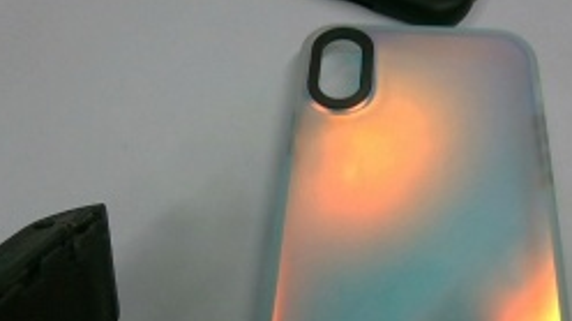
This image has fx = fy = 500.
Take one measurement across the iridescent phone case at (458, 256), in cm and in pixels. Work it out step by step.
True span ≈ 7.3 cm
Edges: (280, 256), (557, 256)
Apparent span = 557 - 280 = 277 px
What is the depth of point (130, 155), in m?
0.15
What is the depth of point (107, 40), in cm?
17.4
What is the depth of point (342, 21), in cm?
17.5
